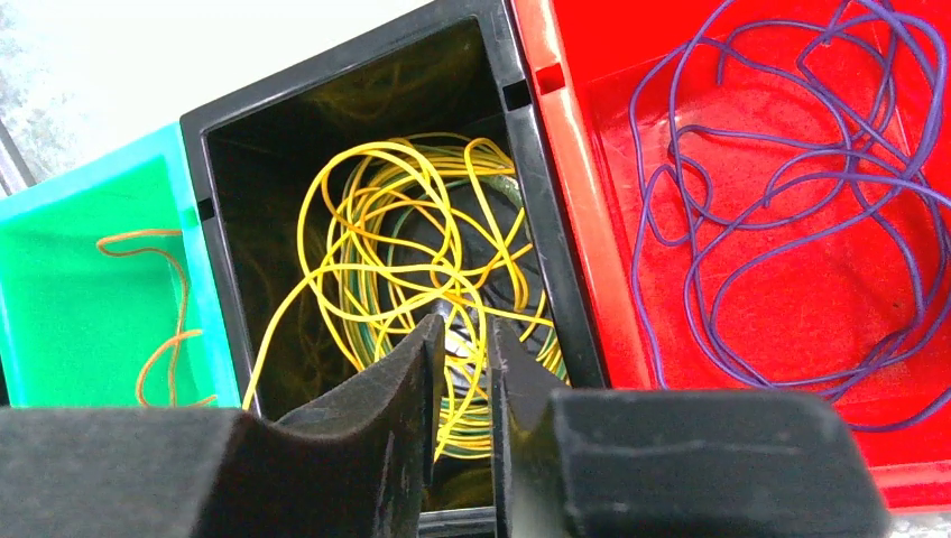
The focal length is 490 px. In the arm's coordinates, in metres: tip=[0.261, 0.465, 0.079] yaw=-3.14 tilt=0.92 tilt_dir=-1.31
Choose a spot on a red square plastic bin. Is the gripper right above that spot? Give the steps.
Red square plastic bin: at (823, 307)
Where the gripper would land: (519, 310)
Gap right in the image ≈ 0.113 m
Gap up in the image ≈ 0.004 m
Image right, in the arm's axes = (cos(yaw), sin(yaw)) = (cos(-3.14), sin(-3.14)) = (-1.000, -0.002)
Image up, in the arm's axes = (-sin(yaw), cos(yaw)) = (0.002, -1.000)
Move = gap right × image right + gap up × image up = 0.113 × (-1.000, -0.002) + 0.004 × (0.002, -1.000) = (-0.113, -0.004) m
Goal = tip + move = (0.261, 0.465) + (-0.113, -0.004) = (0.148, 0.461) m
Distance to move = √((-0.113)² + (-0.004)²) = 0.113 m
Lined up (within 0.02 m)? 0.113 ≥ 0.02, so no
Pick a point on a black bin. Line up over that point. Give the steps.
Black bin: at (268, 133)
Where the gripper would land: (519, 310)
Gap right in the image ≈ -0.075 m
Gap up in the image ≈ 0.066 m
Image right, in the arm's axes = (cos(yaw), sin(yaw)) = (cos(-3.14), sin(-3.14)) = (-1.000, -0.002)
Image up, in the arm's axes = (-sin(yaw), cos(yaw)) = (0.002, -1.000)
Move = gap right × image right + gap up × image up = -0.075 × (-1.000, -0.002) + 0.066 × (0.002, -1.000) = (0.075, -0.066) m
Goal = tip + move = (0.261, 0.465) + (0.075, -0.066) = (0.336, 0.399) m
Distance to move = √(0.075² + (-0.066)²) = 0.100 m
Lined up before moving (within 0.02 m)? 0.100 ≥ 0.02, so no
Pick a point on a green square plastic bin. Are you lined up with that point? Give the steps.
Green square plastic bin: at (88, 302)
Where the gripper would land: (519, 310)
Gap right in the image ≈ -0.198 m
Gap up in the image ≈ 0.001 m
Image right, in the arm's axes = (cos(yaw), sin(yaw)) = (cos(-3.14), sin(-3.14)) = (-1.000, -0.002)
Image up, in the arm's axes = (-sin(yaw), cos(yaw)) = (0.002, -1.000)
Move = gap right × image right + gap up × image up = -0.198 × (-1.000, -0.002) + 0.001 × (0.002, -1.000) = (0.198, -0.001) m
Goal = tip + move = (0.261, 0.465) + (0.198, -0.001) = (0.459, 0.464) m
Distance to move = √(0.198² + (-0.001)²) = 0.198 m
Lined up (within 0.02 m)? 0.198 ≥ 0.02, so no
